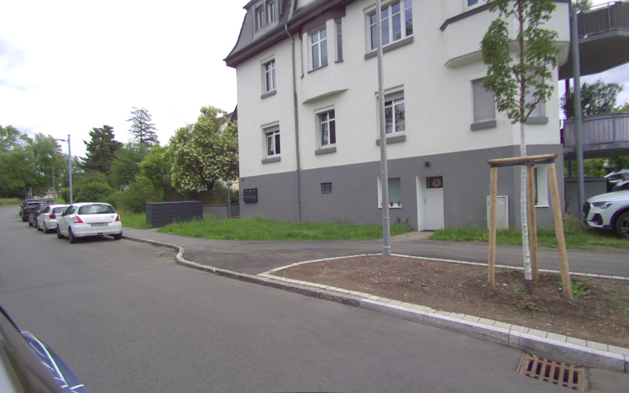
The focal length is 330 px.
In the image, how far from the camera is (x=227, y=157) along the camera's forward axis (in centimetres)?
2077

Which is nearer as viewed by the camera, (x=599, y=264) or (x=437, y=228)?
(x=599, y=264)

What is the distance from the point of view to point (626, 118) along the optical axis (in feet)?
31.9

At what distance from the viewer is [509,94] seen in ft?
14.5

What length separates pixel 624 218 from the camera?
7627 millimetres

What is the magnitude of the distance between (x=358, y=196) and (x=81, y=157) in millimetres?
75428

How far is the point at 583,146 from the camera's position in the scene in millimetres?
10108

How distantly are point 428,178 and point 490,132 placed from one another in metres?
2.67

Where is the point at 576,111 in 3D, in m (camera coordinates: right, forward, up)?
(8.51, 10.41, 2.58)

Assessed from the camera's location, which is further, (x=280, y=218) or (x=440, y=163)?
(x=280, y=218)

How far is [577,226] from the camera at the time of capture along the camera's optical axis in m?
8.43

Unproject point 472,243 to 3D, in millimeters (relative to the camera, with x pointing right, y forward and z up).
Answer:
(3883, 7801, -1123)

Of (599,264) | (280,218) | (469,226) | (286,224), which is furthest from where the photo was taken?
(280,218)

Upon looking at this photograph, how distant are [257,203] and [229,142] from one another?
5658 millimetres

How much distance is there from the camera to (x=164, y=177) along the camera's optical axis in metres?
25.7

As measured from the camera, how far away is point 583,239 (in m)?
7.49

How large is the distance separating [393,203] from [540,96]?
8.07 meters

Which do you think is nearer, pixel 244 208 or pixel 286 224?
pixel 286 224

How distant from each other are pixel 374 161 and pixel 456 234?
431 cm

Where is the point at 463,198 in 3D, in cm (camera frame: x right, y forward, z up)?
(483, 1029, -11)

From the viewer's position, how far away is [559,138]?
951 centimetres

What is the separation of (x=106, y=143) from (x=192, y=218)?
218ft

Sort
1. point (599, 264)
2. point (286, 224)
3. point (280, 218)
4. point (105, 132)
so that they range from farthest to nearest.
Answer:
point (105, 132)
point (280, 218)
point (286, 224)
point (599, 264)
